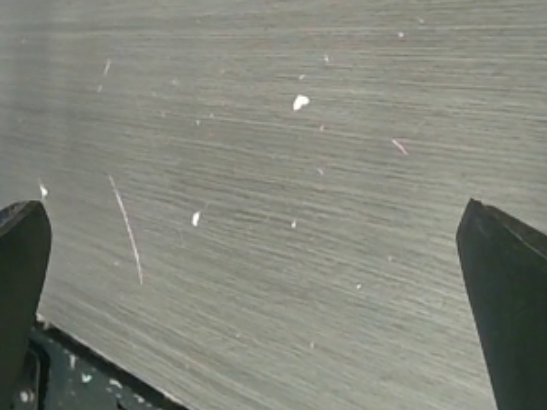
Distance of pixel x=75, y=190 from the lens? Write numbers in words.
fifty-three centimetres
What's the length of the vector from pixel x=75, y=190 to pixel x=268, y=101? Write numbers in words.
twenty-one centimetres
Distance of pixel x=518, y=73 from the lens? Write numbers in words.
twenty-eight centimetres
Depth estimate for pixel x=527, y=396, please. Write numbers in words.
twelve centimetres
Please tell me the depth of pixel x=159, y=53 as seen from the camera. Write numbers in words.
forty-five centimetres
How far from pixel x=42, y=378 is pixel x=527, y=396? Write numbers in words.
fifty-one centimetres
